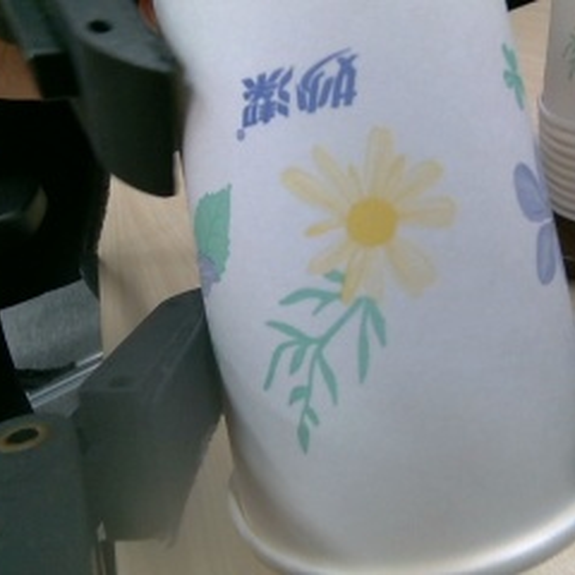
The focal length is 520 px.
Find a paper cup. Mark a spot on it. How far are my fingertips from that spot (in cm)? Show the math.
Where the fingertips would meet: at (397, 317), depth ≈ 11.2 cm
Paper cup: at (422, 444), depth ≈ 5.6 cm
Forward = object depth − fingertip depth = 5.6 − 11.2 = -5.6 cm
Right of the fingertips ≈ -0.2 cm
Down from the fingertips ≈ 1.0 cm
Distance = √(forward² + right² + down²) = √((-5.6)² + (-0.2)² + 1.0²) = 5.7 cm
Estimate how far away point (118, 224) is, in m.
0.36
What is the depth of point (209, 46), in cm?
6.0
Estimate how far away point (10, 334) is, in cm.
129.6
